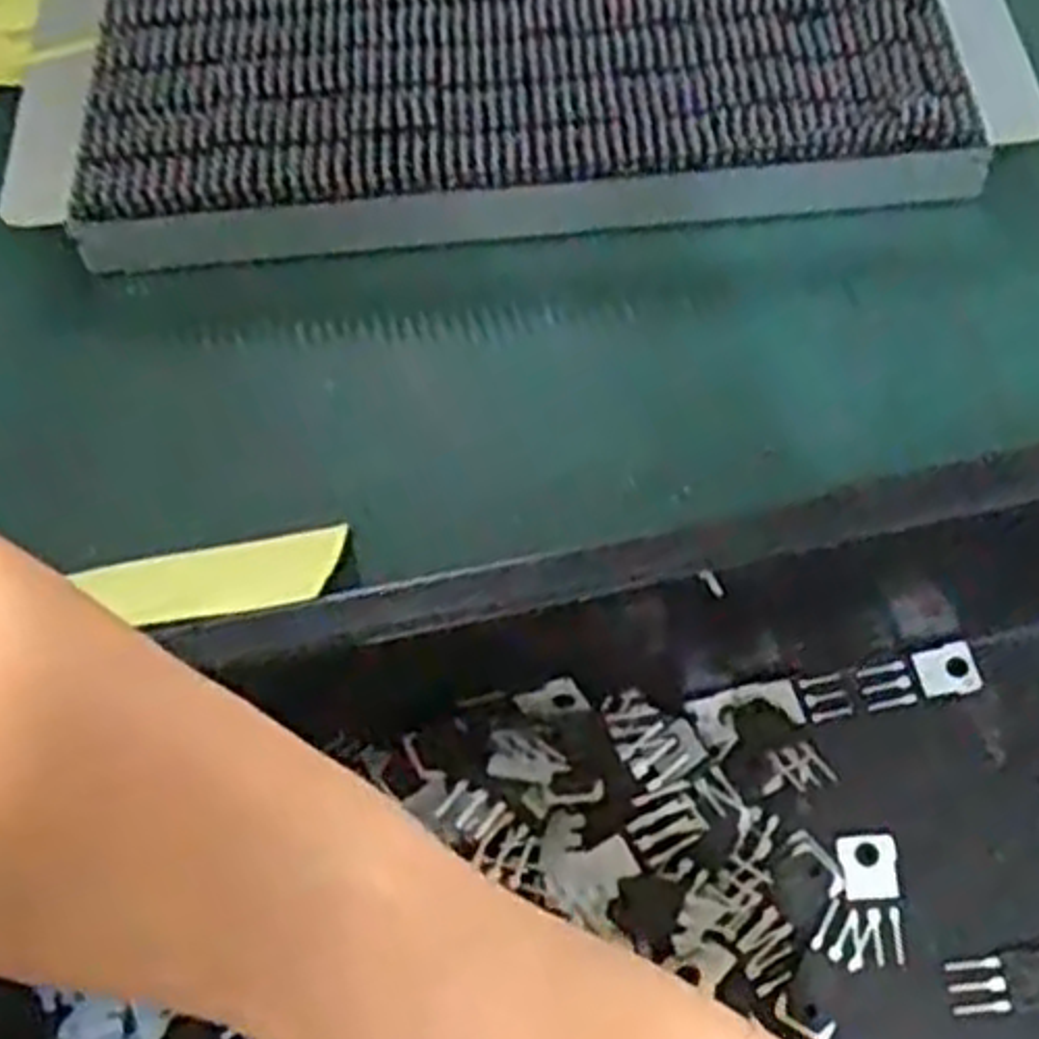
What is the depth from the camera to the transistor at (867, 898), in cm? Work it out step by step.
Opposite edges: (868, 834), (881, 965)
Actual span across the view ~ 3.5 cm
Span in the image = sqrt((881 - 868)**2 + (965 - 834)**2) = 132 px
Focal length ~ 1270 px
Depth = focal length * actual span / span in the image = 1270 * 3.5 / 132 = 33.7 cm
